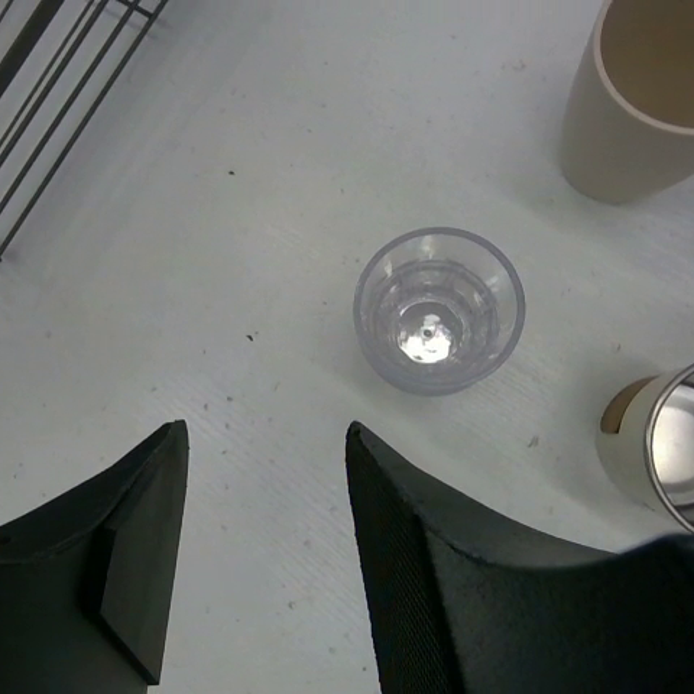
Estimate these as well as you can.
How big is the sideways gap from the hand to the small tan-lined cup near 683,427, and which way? Right 0.209 metres.
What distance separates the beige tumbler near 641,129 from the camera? Around 0.213 metres.
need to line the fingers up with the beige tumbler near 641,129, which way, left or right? Right.
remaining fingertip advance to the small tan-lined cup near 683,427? Around 0.071 metres.
